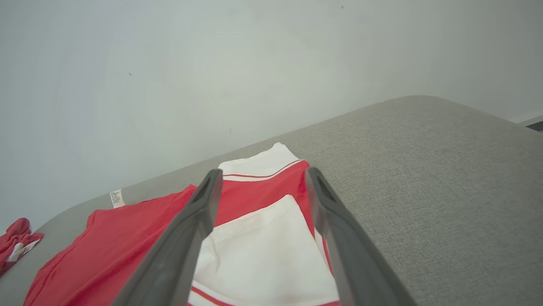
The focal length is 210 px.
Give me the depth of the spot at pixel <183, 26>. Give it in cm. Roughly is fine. 51 cm
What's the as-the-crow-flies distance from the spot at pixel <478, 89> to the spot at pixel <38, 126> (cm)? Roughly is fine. 135 cm
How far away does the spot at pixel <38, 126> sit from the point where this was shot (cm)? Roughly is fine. 63 cm
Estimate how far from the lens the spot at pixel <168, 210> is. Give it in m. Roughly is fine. 0.33 m
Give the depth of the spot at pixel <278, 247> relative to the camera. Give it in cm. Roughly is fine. 21 cm
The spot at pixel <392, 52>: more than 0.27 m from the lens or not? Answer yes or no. Yes
